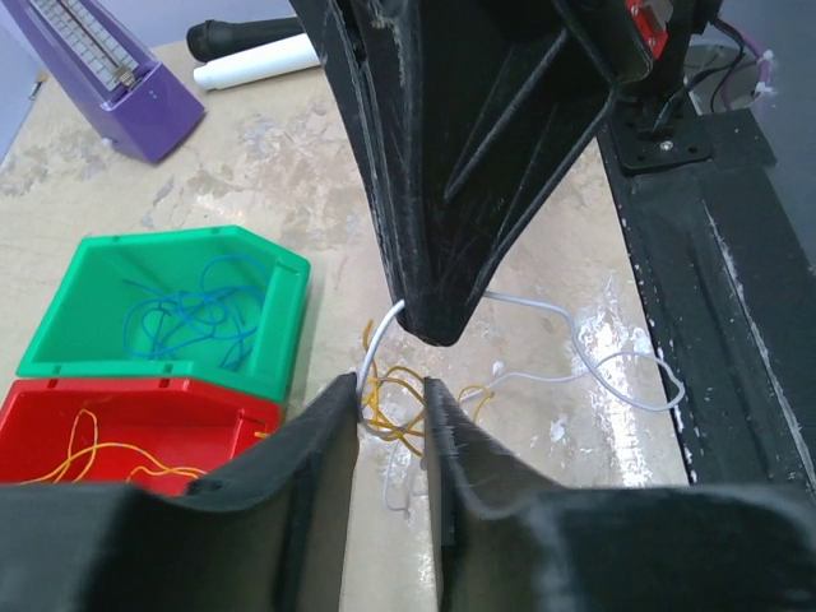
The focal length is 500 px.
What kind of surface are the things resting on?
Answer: They are on a worn, beige tabletop with scuffs and patches.
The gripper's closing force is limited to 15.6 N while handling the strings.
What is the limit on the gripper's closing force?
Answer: The closing force is limited to 15.6 N.
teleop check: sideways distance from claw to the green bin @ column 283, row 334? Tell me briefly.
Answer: Looks like 3.5 in to the left.
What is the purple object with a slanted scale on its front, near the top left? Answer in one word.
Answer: Metronome
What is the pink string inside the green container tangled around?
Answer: The string in there is blue, not pink, and it's just loosely coiled.
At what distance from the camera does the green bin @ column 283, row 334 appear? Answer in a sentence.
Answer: Its depth is about 14.5 in.
